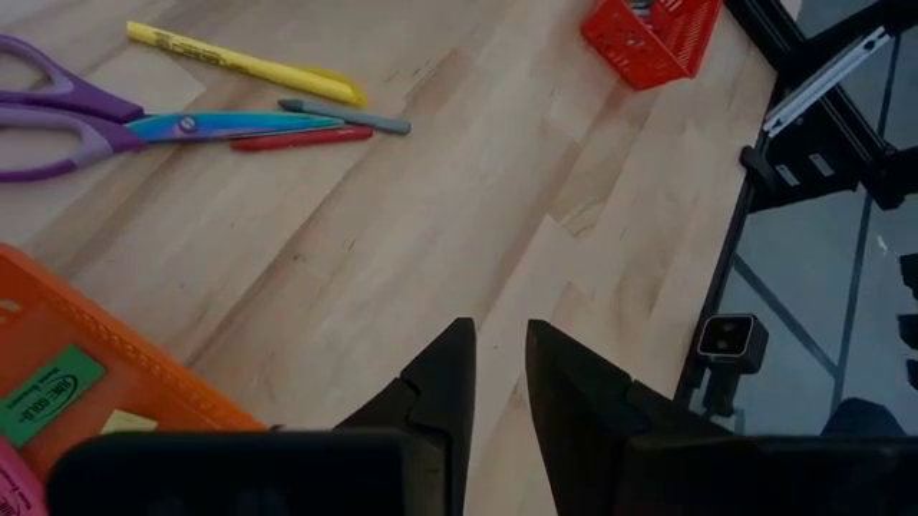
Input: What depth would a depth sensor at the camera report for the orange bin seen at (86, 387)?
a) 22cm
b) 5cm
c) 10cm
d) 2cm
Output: a) 22cm
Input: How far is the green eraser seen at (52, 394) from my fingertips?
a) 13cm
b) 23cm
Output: b) 23cm
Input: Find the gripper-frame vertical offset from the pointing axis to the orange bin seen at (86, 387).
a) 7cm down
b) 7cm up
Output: a) 7cm down
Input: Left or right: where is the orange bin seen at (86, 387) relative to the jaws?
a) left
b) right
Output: a) left
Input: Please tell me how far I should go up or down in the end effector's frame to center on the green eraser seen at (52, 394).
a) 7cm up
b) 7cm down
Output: b) 7cm down
